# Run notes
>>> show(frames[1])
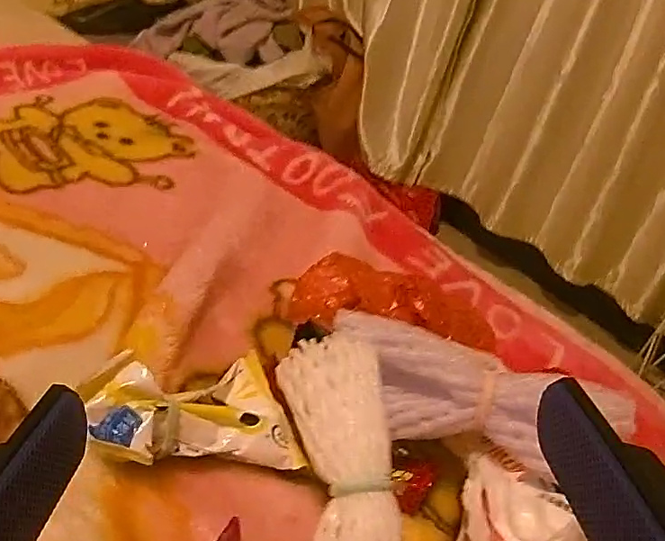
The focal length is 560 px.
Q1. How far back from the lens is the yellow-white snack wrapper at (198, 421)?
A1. About 0.229 meters.

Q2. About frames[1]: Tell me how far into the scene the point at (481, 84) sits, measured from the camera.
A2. About 1.432 meters.

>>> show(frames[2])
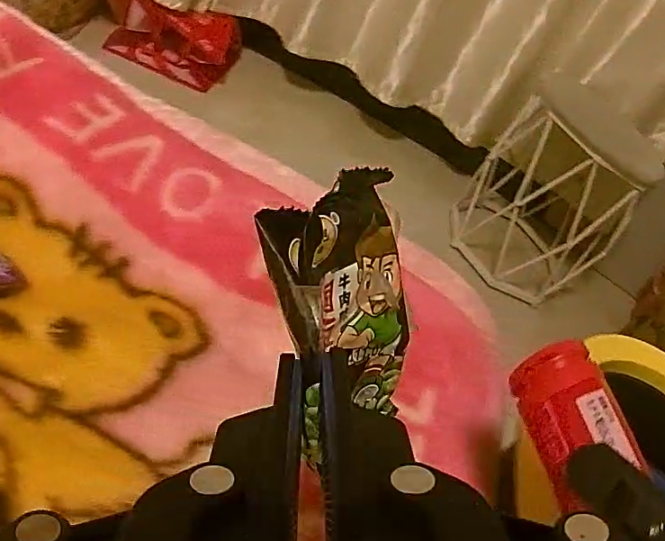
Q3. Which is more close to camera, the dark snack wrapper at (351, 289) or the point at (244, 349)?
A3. The dark snack wrapper at (351, 289).

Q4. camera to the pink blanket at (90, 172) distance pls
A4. About 0.271 meters.

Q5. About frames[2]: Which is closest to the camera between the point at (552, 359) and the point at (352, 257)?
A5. The point at (352, 257).

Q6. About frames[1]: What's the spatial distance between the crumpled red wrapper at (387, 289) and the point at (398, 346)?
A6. About 0.082 meters.

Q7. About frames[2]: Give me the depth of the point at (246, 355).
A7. About 0.258 meters.

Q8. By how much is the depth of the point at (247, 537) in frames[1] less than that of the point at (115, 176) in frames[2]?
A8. 0.065 meters.

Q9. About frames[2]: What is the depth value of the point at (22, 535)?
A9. About 0.063 meters.

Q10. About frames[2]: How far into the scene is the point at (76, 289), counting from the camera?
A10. About 0.238 meters.

